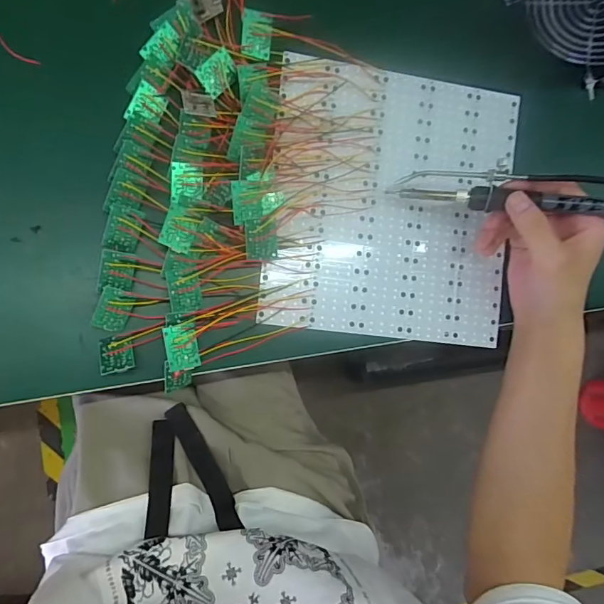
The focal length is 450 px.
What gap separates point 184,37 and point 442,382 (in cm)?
102.7

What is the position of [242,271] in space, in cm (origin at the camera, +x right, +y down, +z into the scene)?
(-5.3, -2.6, 38.8)

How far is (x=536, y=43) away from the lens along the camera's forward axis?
0.452 m

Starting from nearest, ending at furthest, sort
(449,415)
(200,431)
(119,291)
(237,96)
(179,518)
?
(119,291) < (237,96) < (179,518) < (200,431) < (449,415)

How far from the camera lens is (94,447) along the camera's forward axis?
0.459 metres

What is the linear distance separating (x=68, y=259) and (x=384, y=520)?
3.849 ft

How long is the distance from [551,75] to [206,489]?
0.532 m

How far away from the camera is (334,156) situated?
40.7cm

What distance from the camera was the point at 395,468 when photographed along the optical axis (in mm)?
1267

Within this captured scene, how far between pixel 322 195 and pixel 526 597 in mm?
389

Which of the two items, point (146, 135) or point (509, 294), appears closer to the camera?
point (146, 135)

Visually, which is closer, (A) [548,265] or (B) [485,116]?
(A) [548,265]

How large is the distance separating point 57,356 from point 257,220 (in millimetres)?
199

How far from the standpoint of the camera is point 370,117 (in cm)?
42.4

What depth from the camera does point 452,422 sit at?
1192mm

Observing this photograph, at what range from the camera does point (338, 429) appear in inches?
47.89

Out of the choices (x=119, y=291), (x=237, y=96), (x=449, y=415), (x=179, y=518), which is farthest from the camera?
(x=449, y=415)

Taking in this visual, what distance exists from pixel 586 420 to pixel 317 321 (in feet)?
4.620

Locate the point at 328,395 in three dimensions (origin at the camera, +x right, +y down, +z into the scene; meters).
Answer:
(0.067, 0.254, 1.218)

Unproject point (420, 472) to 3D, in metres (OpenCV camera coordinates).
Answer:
(0.316, 0.463, 1.228)

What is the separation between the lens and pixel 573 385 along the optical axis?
40.5 cm

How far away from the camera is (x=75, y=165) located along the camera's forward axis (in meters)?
0.363

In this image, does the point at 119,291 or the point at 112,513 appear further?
the point at 112,513
